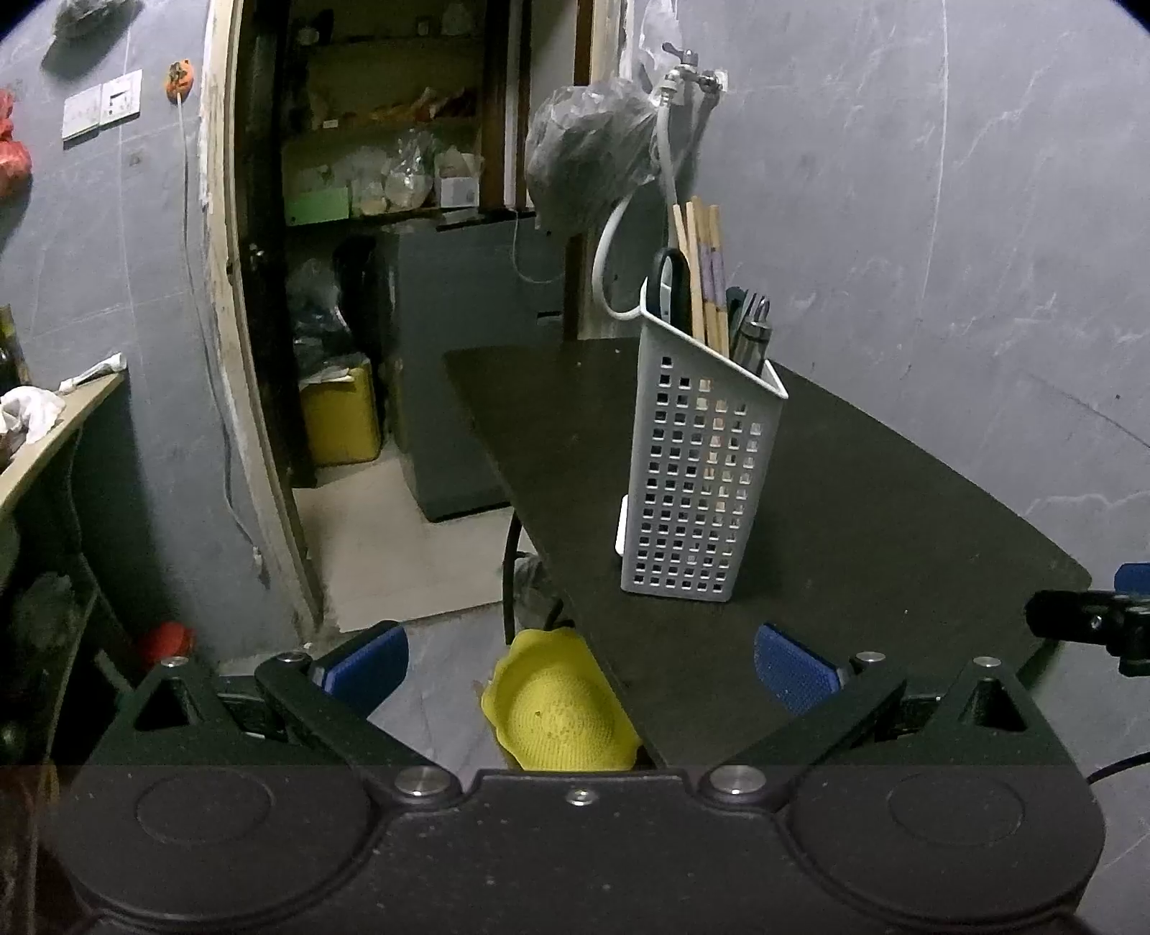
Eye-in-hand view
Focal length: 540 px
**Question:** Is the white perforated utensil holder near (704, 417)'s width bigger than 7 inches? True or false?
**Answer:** False

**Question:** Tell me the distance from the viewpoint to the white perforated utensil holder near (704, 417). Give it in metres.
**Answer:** Depth: 0.266 metres.

